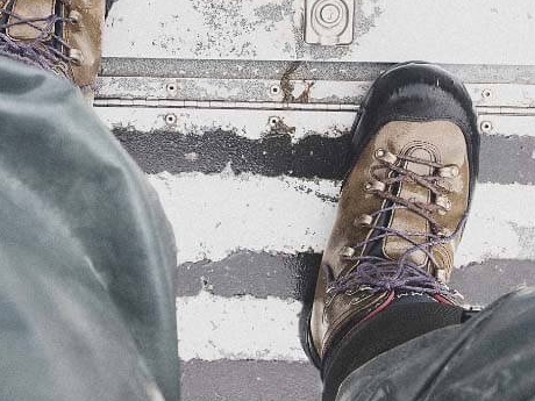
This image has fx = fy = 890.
- Could you tell me the width of the knotted shoelace @ <383, 229>?
- Approximately 6.4cm
- how wide the worn leather upper @ <363, 206> is?
- Approximately 10.1cm
- how wide would u say the brown leather hiking boot @ <396, 203> is
- Approximately 9.9cm
